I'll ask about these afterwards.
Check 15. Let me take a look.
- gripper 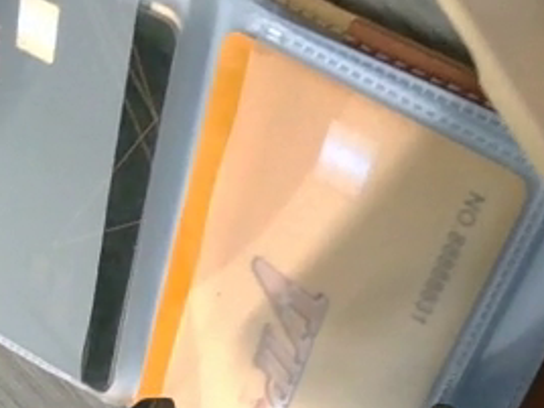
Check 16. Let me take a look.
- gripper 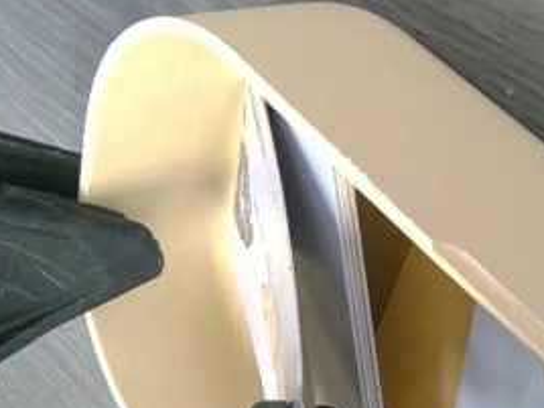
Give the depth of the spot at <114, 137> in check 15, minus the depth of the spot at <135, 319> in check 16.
-3.9 cm

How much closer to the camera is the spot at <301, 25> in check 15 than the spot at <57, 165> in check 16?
5.7 cm

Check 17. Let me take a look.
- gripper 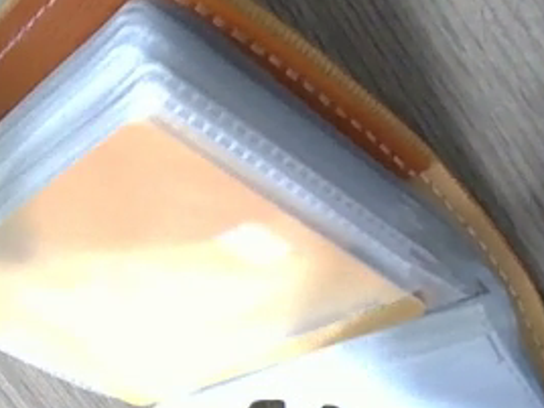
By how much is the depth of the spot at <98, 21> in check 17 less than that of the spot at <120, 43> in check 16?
4.2 cm

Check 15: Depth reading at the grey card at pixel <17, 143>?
About 17.1 cm

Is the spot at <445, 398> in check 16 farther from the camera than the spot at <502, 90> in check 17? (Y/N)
Y

